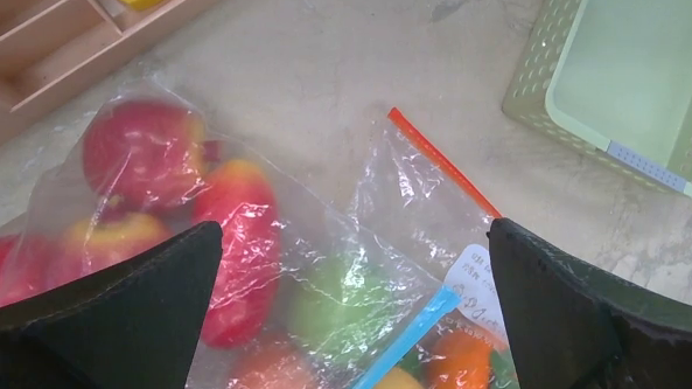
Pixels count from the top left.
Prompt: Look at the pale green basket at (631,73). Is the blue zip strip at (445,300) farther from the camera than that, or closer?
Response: Closer.

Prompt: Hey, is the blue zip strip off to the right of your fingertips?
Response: Yes.

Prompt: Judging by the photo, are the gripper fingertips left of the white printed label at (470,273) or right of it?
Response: Left.

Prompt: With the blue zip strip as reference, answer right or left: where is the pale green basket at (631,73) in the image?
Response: Right.

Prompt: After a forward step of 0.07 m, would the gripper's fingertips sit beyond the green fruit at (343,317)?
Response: Yes.

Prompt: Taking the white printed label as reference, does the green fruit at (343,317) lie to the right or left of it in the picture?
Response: Left.

